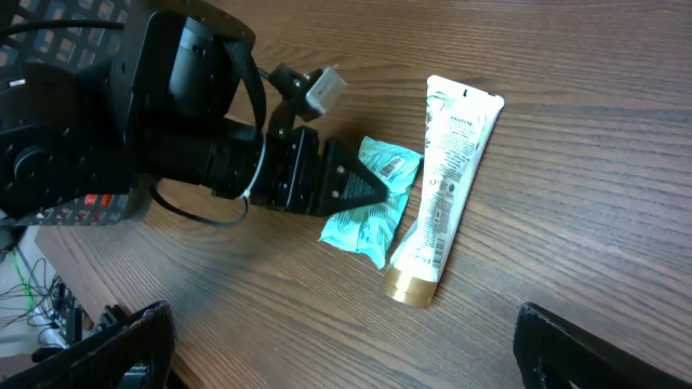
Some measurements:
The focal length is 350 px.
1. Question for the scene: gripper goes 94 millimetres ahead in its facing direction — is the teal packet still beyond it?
Yes
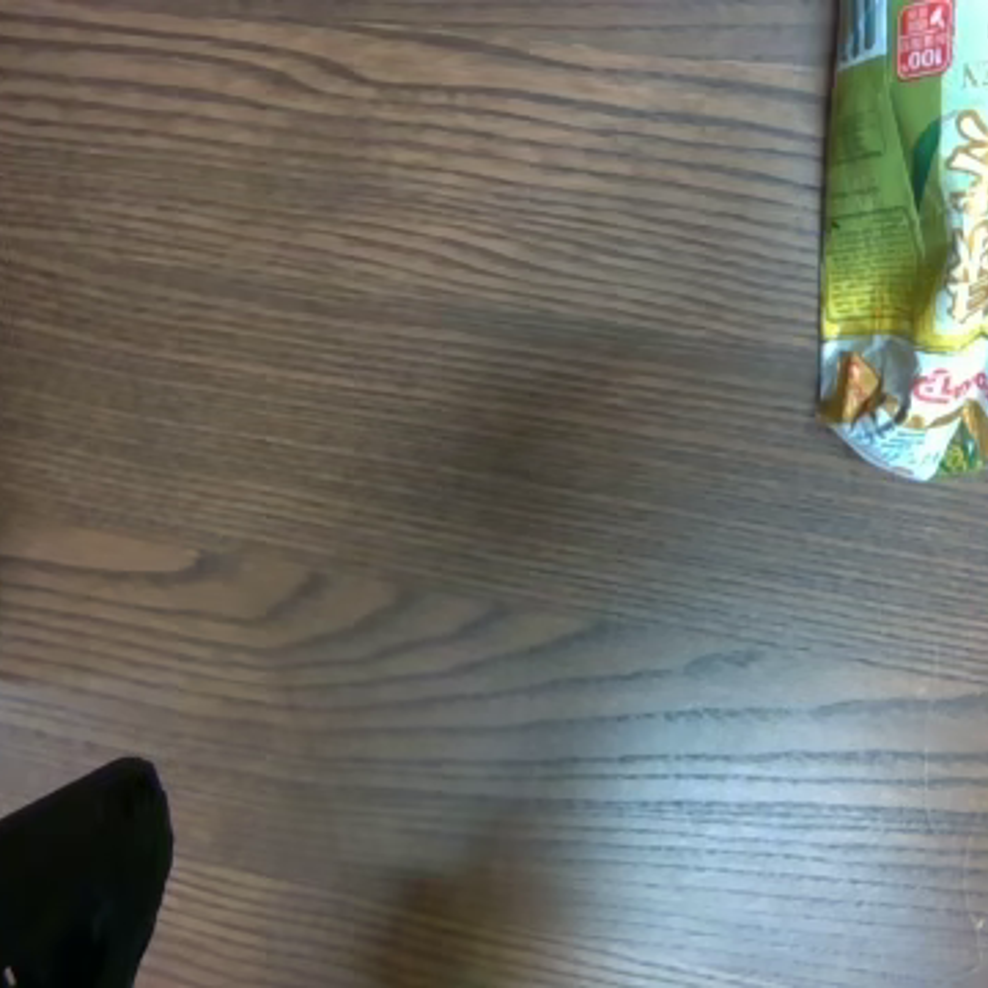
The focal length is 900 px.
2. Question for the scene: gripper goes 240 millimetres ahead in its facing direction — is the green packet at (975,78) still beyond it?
No
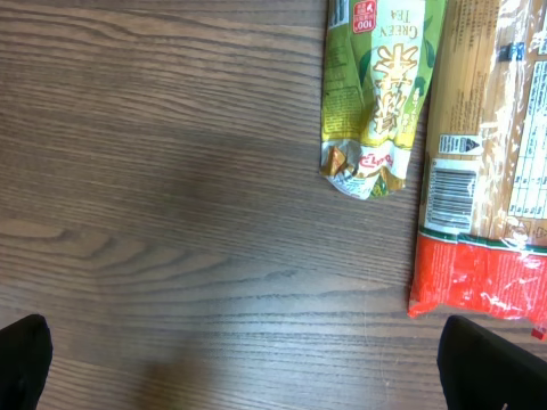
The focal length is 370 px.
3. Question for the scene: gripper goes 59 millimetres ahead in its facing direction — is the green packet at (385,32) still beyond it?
Yes
